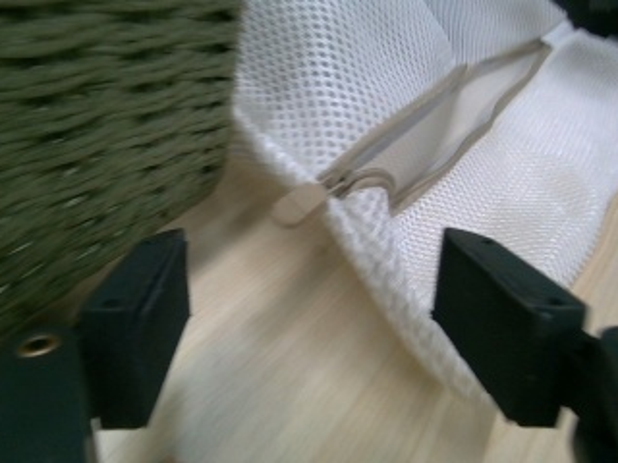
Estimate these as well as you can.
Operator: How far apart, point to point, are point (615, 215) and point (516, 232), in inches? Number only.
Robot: 3.4
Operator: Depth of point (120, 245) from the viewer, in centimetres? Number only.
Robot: 13.9
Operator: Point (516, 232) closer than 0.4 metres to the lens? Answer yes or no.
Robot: Yes.
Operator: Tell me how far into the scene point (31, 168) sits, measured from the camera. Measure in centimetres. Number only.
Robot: 9.5
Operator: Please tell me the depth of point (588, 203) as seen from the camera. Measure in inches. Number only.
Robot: 9.4
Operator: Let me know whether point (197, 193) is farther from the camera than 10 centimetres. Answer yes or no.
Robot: Yes.
